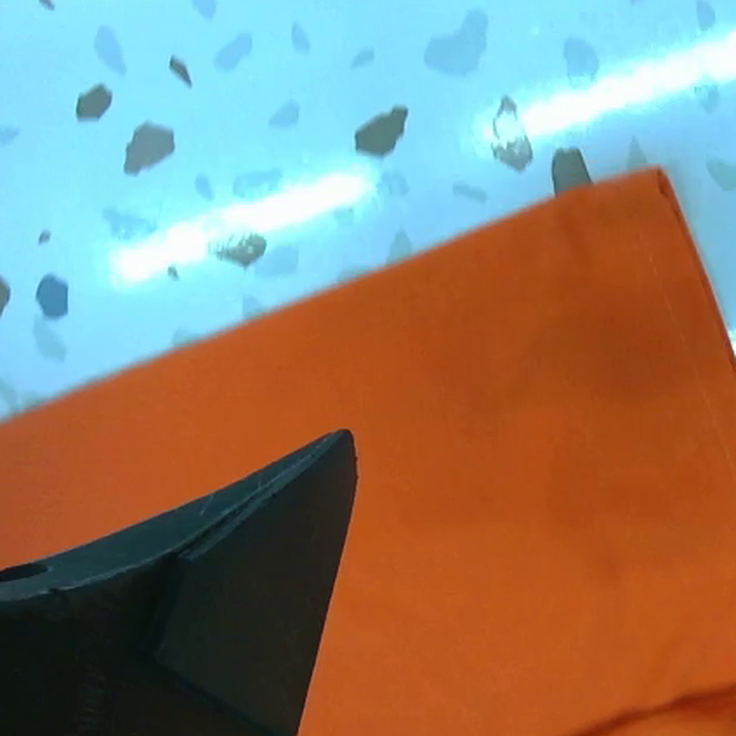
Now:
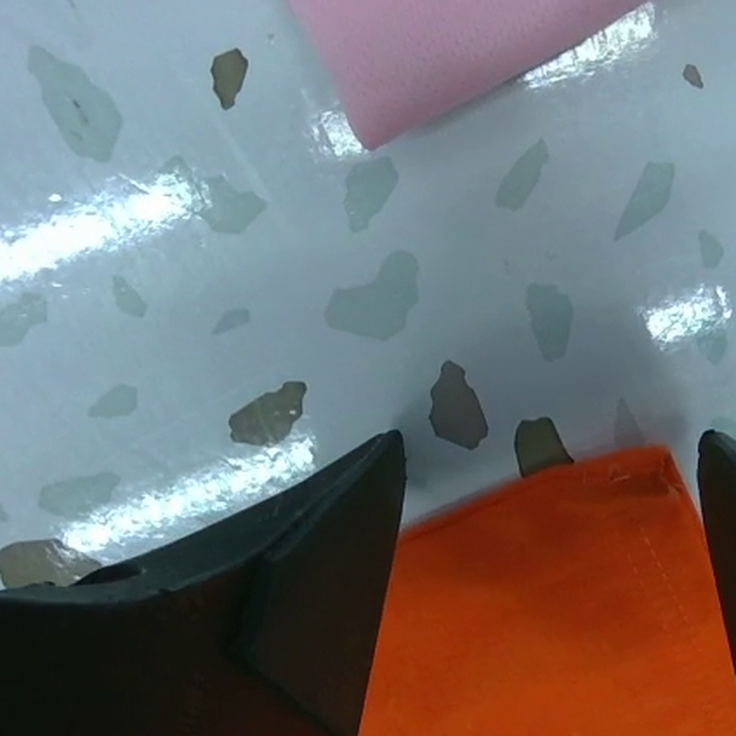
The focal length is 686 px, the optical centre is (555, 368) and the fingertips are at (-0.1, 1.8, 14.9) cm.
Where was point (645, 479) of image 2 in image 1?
[648, 199]
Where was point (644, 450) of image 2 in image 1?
[650, 178]
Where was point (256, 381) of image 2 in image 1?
[374, 105]
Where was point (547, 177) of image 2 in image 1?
out of view
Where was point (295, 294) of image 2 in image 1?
[405, 39]
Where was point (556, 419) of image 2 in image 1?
[582, 149]
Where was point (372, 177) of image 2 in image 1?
out of view
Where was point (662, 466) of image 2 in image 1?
[660, 186]
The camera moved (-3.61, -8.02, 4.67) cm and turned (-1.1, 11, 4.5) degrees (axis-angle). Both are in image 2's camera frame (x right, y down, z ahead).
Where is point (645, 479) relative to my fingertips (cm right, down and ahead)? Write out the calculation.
In image 1: (648, 199)
Lens distortion: small
Without the rotation = (648, 199) rotated by (1.1, -11, -4.5) degrees = (502, 184)
Shift in y = 184 - 479 = -295 px
Pixels from centre = 184 - 368 = -184 px
Depth = (focal length * move down - pixels from centre * move ahead) / shift = (686 * (-8.02) - (-184) * 4.67) / (-295) = (-5501.72 - (-859.28)) / (-295) = -4642.44 / (-295) = 15.7 cm
Right of the camera = (x - centre x) * depth / focal length = (645 - 555) * 15.7 / 686 = 2.1 cm
Down from the camera = (y - centre y) * depth / focal length = (479 - 368) * 15.7 / 686 = 2.5 cm
Offset = (right, down, depth) - fingertips = (2.1, 2.5, 15.7) - (-0.1, 1.8, 14.9) = (2.2, 0.7, 0.8) cm
Between the fingers? maybe
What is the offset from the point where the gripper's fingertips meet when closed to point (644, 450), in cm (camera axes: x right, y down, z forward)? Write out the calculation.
In image 1: (650, 178)
Lens distortion: small
Without the rotation = (650, 178) rotated by (1.1, -11, -4.5) degrees = (502, 163)
Shift in y = 163 - 450 = -287 px
Pixels from centre = 163 - 368 = -205 px
Depth = (focal length * move down - pixels from centre * move ahead) / shift = (686 * (-8.02) - (-205) * 4.67) / (-287) = (-5501.72 - (-957.35)) / (-287) = -4544.37 / (-287) = 15.8 cm
Right of the camera = (x - centre x) * depth / focal length = (644 - 555) * 15.8 / 686 = 2.0 cm
Down from the camera = (y - centre y) * depth / focal length = (450 - 368) * 15.8 / 686 = 1.9 cm
Offset = (right, down, depth) - fingertips = (2.0, 1.9, 15.8) - (-0.1, 1.8, 14.9) = (2.1, 0.1, 0.9) cm
Between the fingers? maybe
